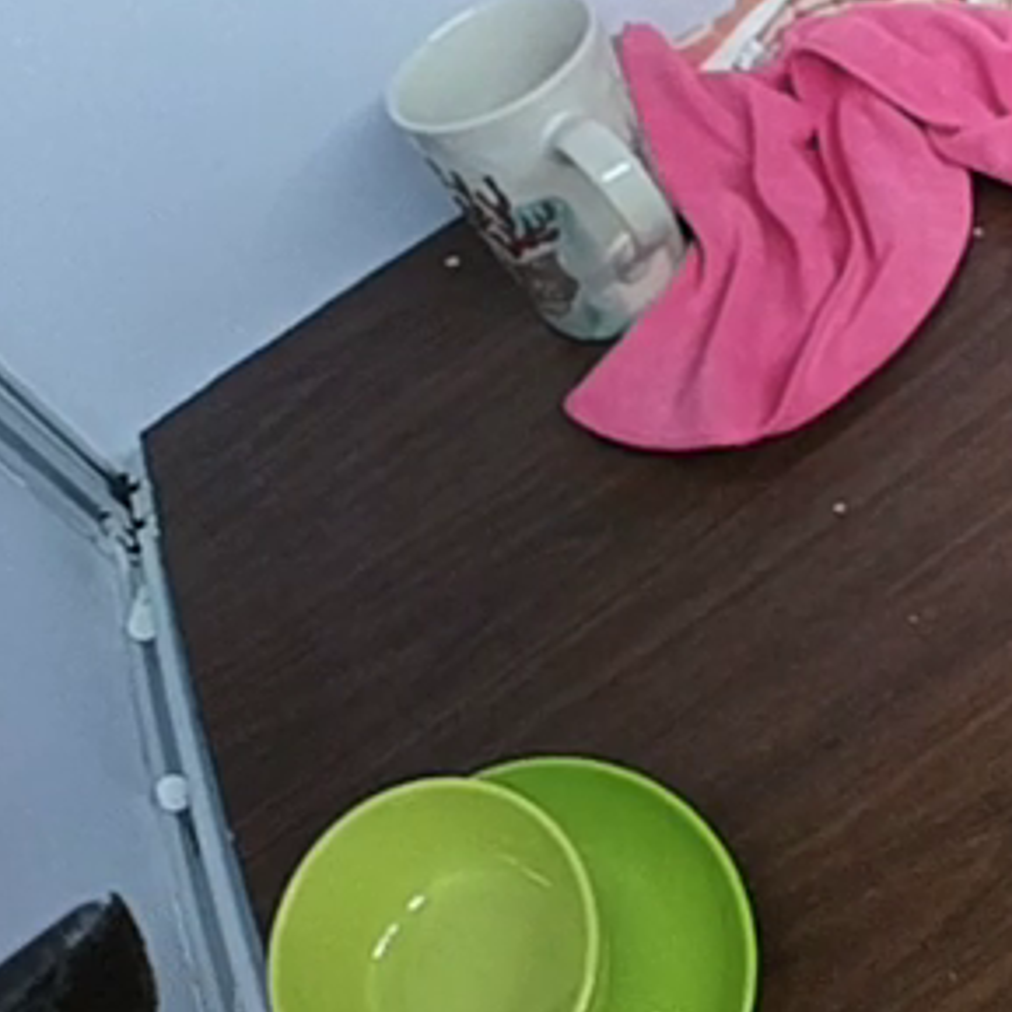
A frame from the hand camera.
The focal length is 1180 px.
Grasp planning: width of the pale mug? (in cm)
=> 8 cm
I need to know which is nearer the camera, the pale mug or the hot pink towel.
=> the pale mug
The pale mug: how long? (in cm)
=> 15 cm
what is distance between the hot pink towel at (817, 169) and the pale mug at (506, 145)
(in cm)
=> 16 cm
